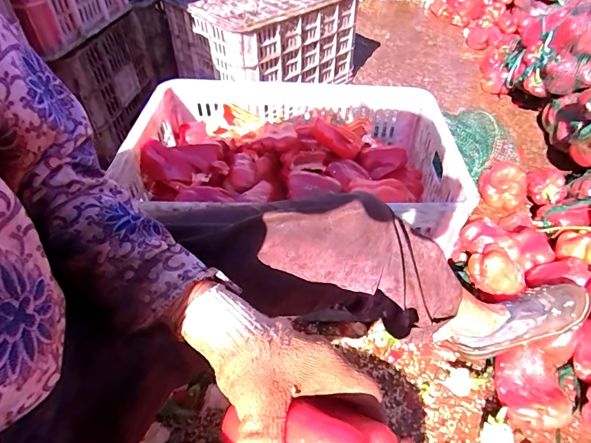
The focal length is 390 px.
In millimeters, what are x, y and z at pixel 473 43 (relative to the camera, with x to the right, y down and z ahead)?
(785, -786, 1652)

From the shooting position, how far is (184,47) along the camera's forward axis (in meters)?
1.120

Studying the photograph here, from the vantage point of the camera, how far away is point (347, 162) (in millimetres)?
699

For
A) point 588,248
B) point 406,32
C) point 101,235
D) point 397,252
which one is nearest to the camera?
point 101,235

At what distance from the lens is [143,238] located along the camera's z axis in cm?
29.1

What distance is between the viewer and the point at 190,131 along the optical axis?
0.763 metres

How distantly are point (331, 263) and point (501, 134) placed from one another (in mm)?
844

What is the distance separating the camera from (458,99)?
4.314 feet

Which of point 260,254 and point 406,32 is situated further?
point 406,32

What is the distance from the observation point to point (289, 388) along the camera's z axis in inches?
9.96

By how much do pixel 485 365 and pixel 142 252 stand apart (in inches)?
24.20

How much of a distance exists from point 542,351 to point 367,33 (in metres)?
1.510

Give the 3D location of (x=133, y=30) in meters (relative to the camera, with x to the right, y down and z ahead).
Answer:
(-0.402, -0.478, 1.008)

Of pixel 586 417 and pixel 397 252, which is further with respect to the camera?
pixel 586 417

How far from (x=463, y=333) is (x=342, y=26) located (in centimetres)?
98.2

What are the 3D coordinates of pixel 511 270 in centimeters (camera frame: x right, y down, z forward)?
(40.0, 9.1, 68.9)

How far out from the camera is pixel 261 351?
0.256 meters

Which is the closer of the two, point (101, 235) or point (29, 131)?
point (29, 131)

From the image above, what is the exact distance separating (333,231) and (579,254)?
0.627 meters

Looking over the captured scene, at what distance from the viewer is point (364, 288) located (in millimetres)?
423

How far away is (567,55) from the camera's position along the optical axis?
1.022 meters

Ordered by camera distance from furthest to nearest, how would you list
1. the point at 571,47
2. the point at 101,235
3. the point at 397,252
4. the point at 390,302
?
the point at 571,47, the point at 390,302, the point at 397,252, the point at 101,235

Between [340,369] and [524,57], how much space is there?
4.221 ft
